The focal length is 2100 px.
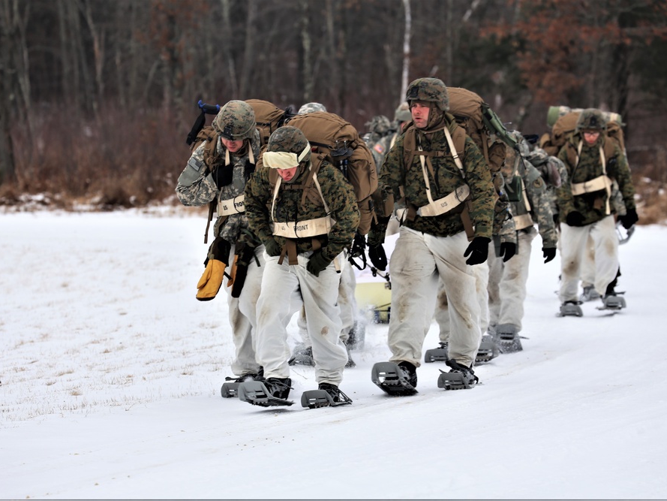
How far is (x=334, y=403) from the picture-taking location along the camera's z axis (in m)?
14.5

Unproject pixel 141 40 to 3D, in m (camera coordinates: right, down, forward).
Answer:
(-5.69, -6.22, 62.29)

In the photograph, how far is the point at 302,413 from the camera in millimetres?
14039

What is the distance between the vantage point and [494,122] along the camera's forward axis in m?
15.4

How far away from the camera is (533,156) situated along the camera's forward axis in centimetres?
2101

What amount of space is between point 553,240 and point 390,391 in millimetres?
5132

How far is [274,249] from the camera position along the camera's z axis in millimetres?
14375

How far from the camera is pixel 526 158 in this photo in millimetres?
20545

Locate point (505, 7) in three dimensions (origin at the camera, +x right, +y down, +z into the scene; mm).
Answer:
(6477, -9164, 79244)

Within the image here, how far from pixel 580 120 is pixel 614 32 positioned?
23114 mm

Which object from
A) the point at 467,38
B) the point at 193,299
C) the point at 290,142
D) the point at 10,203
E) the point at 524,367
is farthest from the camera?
the point at 467,38

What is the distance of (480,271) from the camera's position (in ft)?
59.5

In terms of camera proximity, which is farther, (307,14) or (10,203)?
(307,14)

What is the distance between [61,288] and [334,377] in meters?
14.4

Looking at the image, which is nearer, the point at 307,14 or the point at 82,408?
the point at 82,408

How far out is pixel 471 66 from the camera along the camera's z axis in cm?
5947

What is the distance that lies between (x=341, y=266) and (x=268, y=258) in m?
0.53

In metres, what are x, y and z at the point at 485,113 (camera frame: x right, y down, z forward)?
(1.12, -1.02, 15.58)

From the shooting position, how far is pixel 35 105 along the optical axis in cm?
7363

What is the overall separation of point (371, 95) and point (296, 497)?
2151 inches

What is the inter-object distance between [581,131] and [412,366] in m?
8.62

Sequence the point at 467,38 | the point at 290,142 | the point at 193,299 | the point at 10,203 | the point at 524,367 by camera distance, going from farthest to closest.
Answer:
the point at 467,38 > the point at 10,203 > the point at 193,299 > the point at 524,367 > the point at 290,142

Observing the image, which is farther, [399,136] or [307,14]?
[307,14]
